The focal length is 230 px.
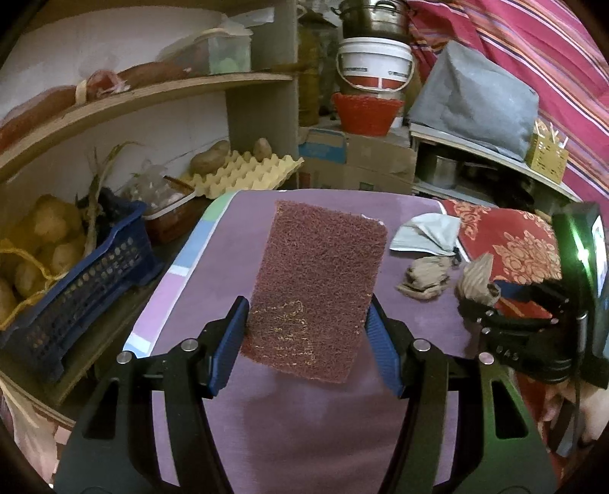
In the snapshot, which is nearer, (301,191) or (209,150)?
(301,191)

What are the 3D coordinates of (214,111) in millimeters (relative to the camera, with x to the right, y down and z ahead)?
(-291, -423, 640)

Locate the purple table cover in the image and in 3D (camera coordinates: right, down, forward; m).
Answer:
[304,437], at (0.000, 0.132, 0.118)

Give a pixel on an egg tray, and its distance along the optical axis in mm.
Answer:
[243, 173], 601 mm

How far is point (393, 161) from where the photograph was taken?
586 mm

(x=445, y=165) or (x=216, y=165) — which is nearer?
(x=216, y=165)

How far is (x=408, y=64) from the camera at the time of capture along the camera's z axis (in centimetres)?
65.0

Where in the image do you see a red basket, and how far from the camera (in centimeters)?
(367, 113), 60.3 centimeters

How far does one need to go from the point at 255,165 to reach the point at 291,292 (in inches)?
23.87

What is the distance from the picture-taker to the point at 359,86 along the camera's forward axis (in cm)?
71.5

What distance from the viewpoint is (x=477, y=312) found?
160mm

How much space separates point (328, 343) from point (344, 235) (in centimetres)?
4.9

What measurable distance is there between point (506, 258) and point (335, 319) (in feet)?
1.033

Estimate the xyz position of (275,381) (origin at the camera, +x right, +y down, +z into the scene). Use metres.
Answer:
(-0.022, 0.105, 0.153)

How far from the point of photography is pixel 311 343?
101 millimetres

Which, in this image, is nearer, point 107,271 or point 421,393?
point 421,393

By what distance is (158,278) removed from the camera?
34.3cm

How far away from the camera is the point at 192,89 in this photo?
339 mm

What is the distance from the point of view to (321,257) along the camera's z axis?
0.333 ft

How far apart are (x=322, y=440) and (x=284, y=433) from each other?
26 mm
